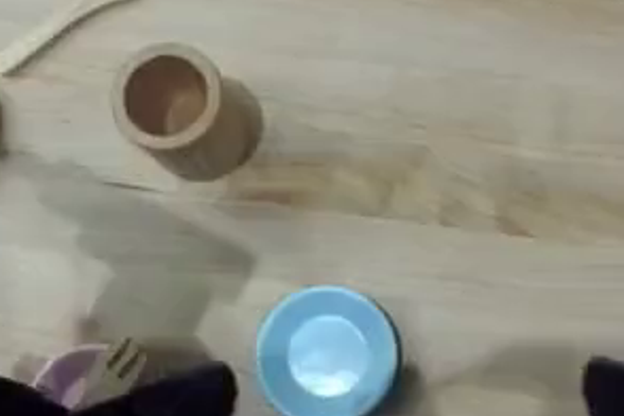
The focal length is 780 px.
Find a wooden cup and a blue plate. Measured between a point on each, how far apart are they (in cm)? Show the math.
Wooden cup: pixel (187, 113), depth ≈ 43.2 cm
Blue plate: pixel (330, 355), depth ≈ 43.2 cm
Gap across the image ≈ 15.6 cm
Depth gap = 43.2 - 43.2 = 0.0 cm
Total distance = √(gap across the image² + depth gap²) = √(15.6² + 0.0²) = 15.6 cm
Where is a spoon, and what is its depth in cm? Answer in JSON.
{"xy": [26, 47], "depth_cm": 46.4}
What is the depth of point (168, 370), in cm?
44.1
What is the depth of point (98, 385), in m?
0.43
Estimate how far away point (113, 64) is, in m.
0.46
